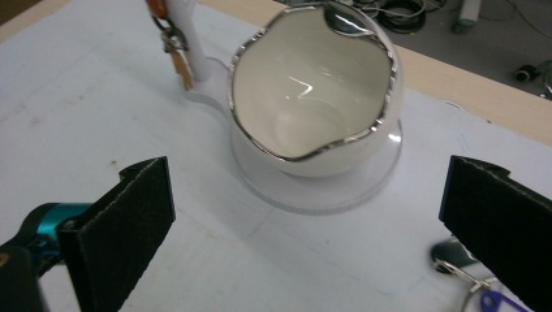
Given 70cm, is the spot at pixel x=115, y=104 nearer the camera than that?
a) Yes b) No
a) Yes
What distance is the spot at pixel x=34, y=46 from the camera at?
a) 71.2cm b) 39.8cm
b) 39.8cm
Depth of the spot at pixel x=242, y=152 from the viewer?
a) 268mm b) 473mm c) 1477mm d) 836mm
a) 268mm
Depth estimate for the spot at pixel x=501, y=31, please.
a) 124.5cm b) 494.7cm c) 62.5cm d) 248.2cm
a) 124.5cm
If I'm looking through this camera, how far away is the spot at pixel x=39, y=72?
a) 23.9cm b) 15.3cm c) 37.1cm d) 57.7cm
c) 37.1cm
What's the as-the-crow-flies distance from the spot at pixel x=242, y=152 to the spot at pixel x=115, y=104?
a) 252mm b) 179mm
b) 179mm
